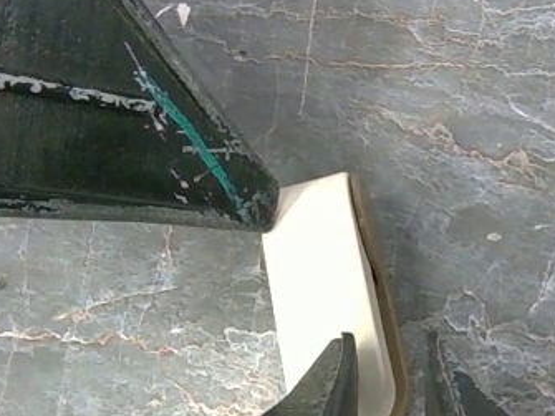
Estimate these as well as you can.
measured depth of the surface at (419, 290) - 7.3 inches
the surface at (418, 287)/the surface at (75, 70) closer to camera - the surface at (75, 70)
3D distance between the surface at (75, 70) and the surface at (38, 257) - 3.8 inches
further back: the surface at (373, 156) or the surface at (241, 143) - the surface at (373, 156)
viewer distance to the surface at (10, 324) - 8.6 inches
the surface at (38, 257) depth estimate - 8.8 inches
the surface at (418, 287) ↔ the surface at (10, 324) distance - 4.7 inches
